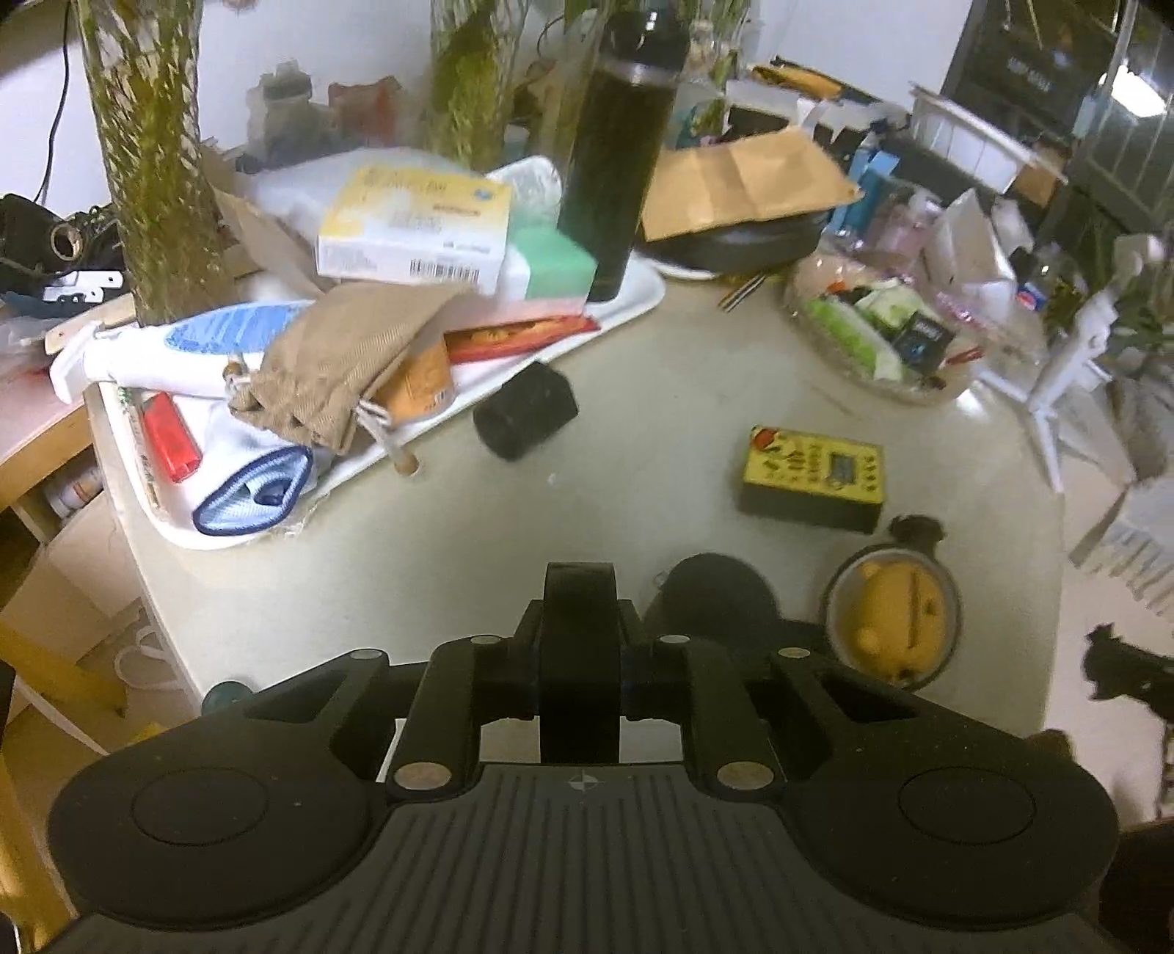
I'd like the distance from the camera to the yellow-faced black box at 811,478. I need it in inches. 11.8 in
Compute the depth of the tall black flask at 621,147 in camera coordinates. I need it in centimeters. 33.4 cm
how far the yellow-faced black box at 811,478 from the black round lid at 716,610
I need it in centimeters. 11.9 cm
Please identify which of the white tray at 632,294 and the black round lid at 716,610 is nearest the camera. the black round lid
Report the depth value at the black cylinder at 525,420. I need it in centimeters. 29.2 cm
